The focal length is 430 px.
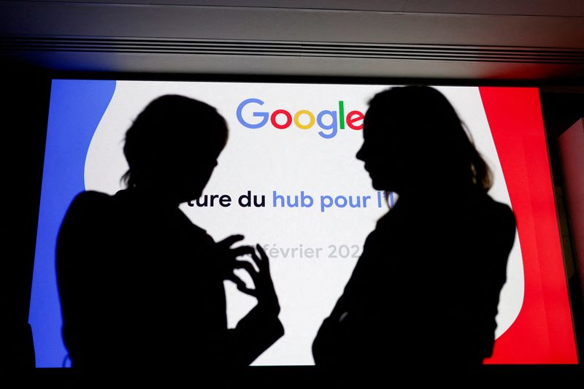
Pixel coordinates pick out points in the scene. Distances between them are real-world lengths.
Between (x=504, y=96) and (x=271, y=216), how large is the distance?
163cm

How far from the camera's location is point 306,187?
2465 millimetres

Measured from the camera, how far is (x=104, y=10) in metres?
2.33

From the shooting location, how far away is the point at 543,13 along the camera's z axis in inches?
93.4

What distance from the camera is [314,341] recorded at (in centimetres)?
224

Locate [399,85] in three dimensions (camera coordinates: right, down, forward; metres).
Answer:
(0.67, -0.69, 2.72)

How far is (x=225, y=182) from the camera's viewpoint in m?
2.46

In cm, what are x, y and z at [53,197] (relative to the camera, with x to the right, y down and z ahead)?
(-132, 2, 241)

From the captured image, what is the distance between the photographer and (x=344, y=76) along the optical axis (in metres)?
2.85

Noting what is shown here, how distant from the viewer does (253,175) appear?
247 centimetres

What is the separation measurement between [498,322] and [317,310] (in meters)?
0.94

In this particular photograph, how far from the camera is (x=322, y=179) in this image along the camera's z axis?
2480 millimetres

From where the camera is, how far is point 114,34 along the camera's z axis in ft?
8.18

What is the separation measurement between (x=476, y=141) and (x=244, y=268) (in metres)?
1.53

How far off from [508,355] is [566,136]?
141 centimetres

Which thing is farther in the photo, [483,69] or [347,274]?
[483,69]

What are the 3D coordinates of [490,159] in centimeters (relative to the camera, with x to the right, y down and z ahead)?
(116, -20, 254)

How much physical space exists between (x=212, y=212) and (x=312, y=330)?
2.73ft

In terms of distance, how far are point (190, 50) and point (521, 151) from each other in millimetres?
2061
